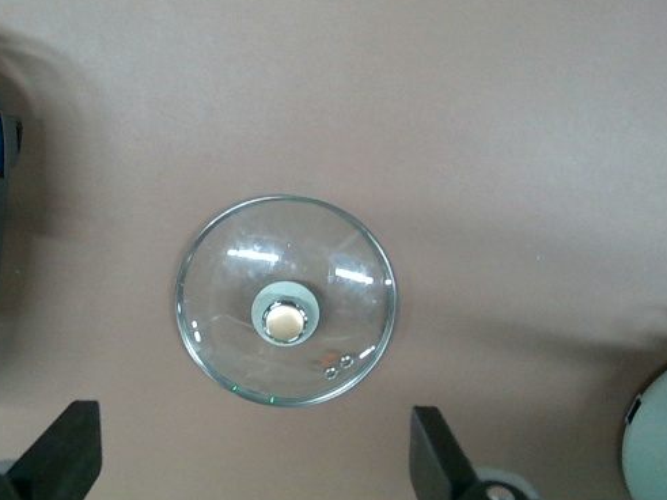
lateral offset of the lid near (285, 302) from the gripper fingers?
Right: 0.006 m.
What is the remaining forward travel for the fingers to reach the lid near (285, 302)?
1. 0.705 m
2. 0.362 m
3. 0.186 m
2. 0.362 m
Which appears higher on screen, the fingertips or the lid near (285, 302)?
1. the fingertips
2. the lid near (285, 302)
2. the lid near (285, 302)
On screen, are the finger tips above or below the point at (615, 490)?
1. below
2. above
2. above
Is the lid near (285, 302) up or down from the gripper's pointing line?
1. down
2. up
1. down
